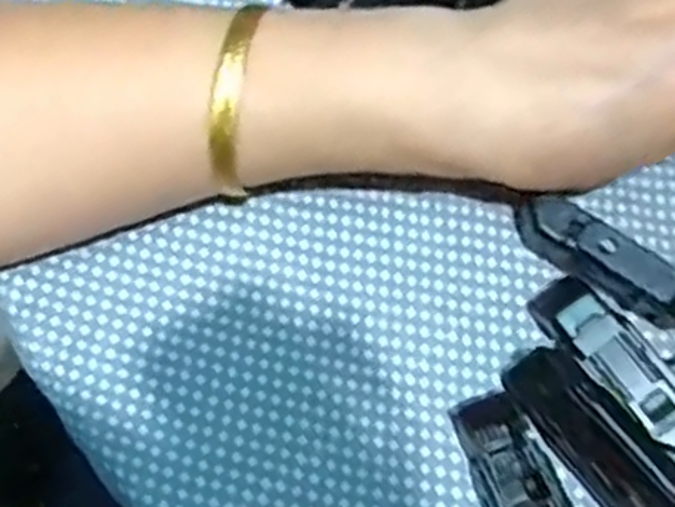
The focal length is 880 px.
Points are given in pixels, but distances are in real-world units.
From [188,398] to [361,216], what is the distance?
0.280 feet

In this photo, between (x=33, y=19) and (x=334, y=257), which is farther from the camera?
(x=334, y=257)

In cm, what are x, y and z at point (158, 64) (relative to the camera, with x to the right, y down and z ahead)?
(-5.6, -5.8, 27.2)

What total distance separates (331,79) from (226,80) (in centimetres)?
3.1

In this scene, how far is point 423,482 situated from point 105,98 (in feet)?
0.509

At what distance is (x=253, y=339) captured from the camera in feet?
0.938

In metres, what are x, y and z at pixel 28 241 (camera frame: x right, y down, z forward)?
(-0.101, -0.004, 0.280)

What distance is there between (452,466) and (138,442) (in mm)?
100

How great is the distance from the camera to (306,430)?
276mm

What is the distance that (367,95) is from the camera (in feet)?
0.864

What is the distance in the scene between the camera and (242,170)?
0.881ft

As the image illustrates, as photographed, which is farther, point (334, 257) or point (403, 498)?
point (334, 257)

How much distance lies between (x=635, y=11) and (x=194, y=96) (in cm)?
13.1

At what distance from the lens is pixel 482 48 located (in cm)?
26.2

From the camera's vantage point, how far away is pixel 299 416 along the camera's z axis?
0.278m

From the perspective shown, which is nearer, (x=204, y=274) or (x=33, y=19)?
(x=33, y=19)

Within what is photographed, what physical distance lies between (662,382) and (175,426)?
0.153 metres

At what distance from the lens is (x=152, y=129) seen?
27.5 centimetres

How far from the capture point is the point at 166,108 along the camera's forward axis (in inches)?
10.80

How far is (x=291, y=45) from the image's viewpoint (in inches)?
10.23

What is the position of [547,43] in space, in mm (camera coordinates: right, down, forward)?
(59, -59, 261)
